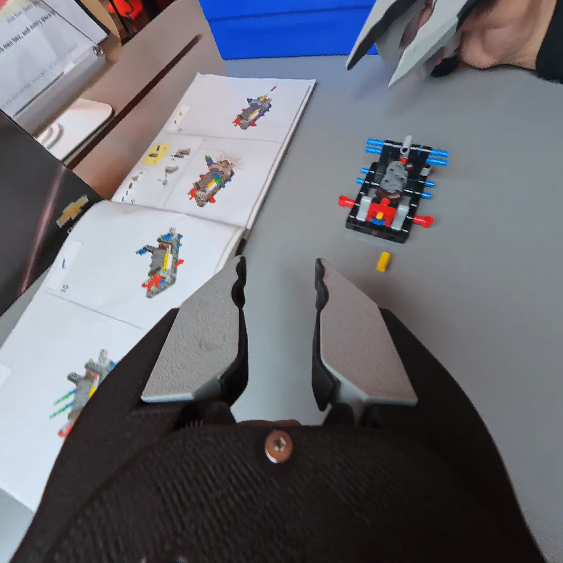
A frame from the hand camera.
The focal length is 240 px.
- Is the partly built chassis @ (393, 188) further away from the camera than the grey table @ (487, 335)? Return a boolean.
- true
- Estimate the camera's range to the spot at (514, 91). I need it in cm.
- 27.5 centimeters
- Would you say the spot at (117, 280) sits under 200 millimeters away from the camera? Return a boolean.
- false
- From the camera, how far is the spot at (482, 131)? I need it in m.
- 0.258 meters
